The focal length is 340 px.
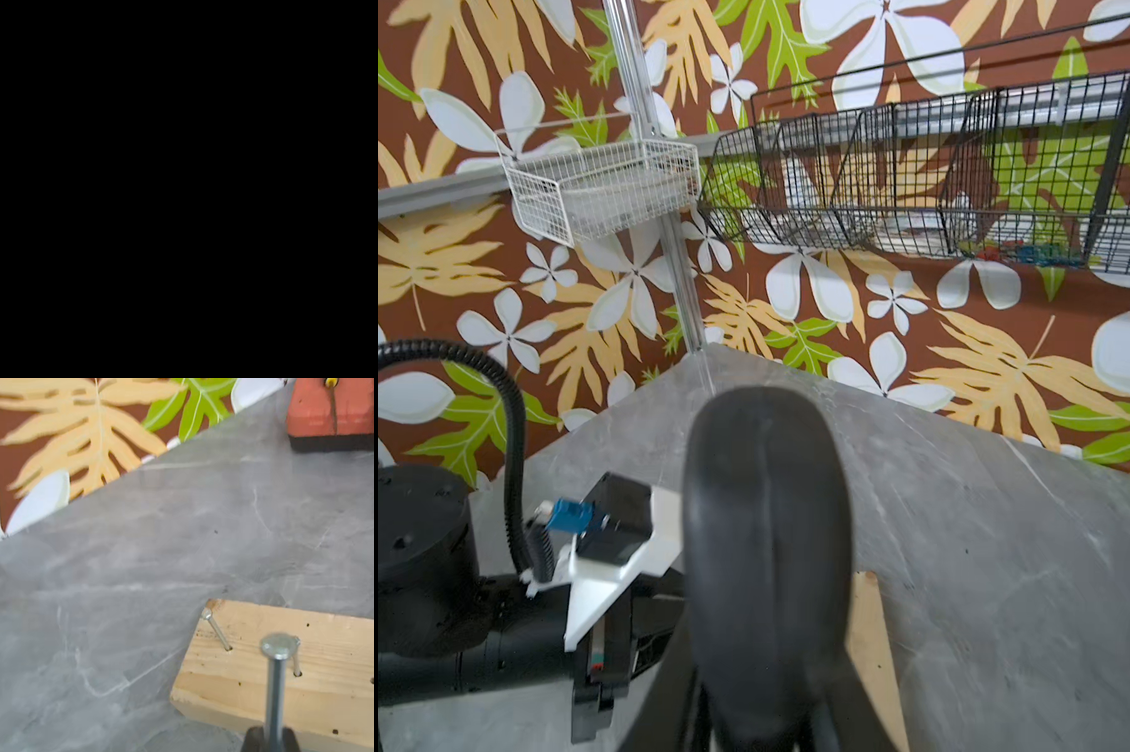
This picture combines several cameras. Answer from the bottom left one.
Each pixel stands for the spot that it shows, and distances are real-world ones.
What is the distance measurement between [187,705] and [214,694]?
0.068 feet

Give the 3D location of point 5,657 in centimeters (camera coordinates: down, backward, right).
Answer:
(8.2, -37.5, -16.3)

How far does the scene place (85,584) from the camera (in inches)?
15.83

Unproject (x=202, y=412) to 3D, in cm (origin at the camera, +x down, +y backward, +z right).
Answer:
(-23.3, -55.7, 2.9)

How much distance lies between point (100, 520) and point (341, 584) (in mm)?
315

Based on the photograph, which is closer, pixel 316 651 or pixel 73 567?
pixel 316 651

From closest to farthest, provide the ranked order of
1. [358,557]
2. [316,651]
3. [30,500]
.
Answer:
[316,651], [358,557], [30,500]

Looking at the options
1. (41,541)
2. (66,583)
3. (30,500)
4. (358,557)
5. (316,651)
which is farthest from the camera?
(30,500)

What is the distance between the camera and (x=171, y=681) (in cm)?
29.2

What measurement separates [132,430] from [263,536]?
0.929 feet

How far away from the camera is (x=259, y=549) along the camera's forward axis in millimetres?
345

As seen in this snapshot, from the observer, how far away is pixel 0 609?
42.3cm

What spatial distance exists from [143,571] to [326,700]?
0.239m

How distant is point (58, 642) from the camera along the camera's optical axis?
0.363m

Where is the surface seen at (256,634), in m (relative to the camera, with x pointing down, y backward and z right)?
(0.047, -0.243, 0.052)

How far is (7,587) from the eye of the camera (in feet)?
1.455

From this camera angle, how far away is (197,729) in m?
0.259

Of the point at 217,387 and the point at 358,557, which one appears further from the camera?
the point at 217,387

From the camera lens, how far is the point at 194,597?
337 millimetres

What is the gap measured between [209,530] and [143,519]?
3.68 inches

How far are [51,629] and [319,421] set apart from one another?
35.8 centimetres

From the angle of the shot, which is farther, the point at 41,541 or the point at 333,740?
the point at 41,541

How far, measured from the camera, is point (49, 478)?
0.519 meters
